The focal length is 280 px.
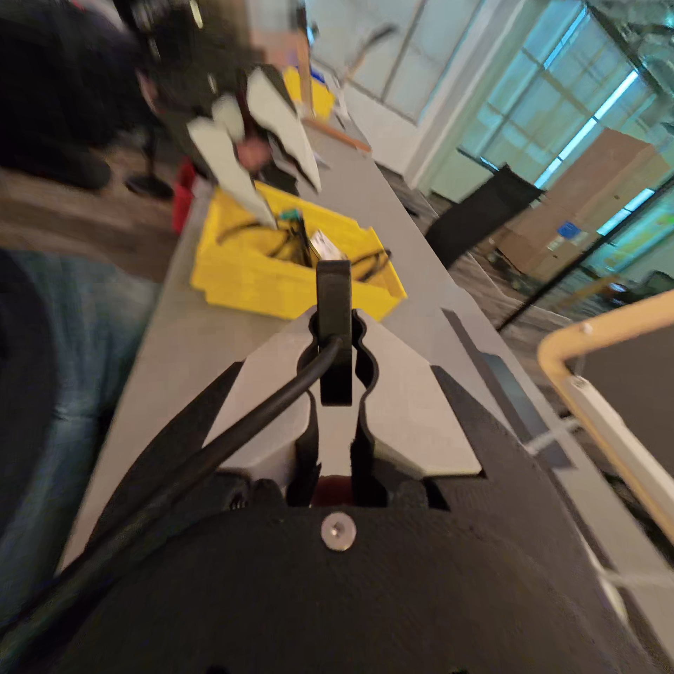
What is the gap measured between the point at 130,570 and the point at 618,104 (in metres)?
7.49

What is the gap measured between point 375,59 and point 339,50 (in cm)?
50.8

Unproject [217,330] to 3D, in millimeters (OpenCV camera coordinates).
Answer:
(-157, -9, 372)

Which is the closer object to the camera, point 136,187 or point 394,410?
point 394,410

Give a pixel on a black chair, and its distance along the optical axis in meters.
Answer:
(481, 215), 1.188 meters

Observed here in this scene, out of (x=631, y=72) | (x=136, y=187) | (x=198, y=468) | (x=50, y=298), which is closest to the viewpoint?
(x=198, y=468)

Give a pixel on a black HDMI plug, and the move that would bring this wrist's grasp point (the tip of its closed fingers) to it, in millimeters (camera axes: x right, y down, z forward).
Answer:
(334, 291), offset (-1, -1, -50)

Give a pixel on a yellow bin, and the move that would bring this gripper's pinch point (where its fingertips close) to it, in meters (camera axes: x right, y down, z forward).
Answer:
(255, 288), offset (-0.110, -0.051, 0.229)

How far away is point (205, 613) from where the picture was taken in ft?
0.13

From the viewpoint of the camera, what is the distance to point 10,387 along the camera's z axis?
0.23m

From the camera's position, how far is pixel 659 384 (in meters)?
0.29

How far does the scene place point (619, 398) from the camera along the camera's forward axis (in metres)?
0.30

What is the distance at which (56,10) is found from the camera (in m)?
0.23

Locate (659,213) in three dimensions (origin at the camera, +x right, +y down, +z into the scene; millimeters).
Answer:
(4673, -1781, 4094)

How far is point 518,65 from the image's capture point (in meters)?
4.10

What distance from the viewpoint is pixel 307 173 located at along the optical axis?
0.814ft

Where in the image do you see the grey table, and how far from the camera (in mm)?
(175, 364), 316 mm

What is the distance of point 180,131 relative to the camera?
0.735 ft

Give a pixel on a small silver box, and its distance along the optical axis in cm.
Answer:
(324,246), 53.5 cm

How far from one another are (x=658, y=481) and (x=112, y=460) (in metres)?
0.47

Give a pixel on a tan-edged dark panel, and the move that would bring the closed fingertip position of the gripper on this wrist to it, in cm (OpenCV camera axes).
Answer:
(627,372), offset (31.7, 5.3, 15.6)

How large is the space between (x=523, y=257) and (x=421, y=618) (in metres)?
4.21

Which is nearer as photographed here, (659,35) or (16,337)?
(16,337)
